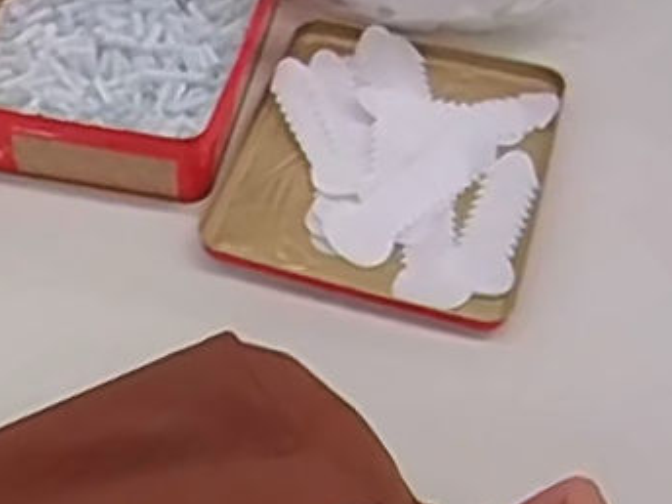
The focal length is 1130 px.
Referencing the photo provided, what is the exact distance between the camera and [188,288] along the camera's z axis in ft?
2.28

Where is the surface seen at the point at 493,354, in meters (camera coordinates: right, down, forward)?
(0.090, 0.059, 0.663)

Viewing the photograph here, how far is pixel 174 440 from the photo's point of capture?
0.53 meters

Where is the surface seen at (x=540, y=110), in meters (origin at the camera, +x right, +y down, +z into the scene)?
(0.142, -0.099, 0.810)

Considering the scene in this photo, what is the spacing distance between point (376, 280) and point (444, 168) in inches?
4.37

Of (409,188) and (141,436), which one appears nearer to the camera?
(141,436)

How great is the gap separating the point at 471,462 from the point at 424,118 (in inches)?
9.97

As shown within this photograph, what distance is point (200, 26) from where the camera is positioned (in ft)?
2.70

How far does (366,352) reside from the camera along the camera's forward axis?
0.68 meters

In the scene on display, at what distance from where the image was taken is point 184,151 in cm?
72.0

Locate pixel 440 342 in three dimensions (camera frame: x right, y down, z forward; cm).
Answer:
(6.1, 5.3, 67.0)

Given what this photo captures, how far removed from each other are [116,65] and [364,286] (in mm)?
256

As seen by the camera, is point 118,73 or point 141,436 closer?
point 141,436

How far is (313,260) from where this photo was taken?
706 millimetres

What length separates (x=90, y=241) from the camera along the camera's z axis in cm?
70.9

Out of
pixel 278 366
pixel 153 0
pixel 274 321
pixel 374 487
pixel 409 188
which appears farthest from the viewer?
pixel 153 0

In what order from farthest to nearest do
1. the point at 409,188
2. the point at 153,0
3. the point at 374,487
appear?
1. the point at 153,0
2. the point at 409,188
3. the point at 374,487

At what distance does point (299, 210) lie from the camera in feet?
2.42

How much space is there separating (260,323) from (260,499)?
205mm

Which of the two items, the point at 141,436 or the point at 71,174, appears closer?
the point at 141,436

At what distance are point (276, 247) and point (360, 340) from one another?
83mm

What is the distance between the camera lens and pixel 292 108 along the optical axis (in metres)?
0.79

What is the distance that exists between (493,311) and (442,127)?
0.17 m
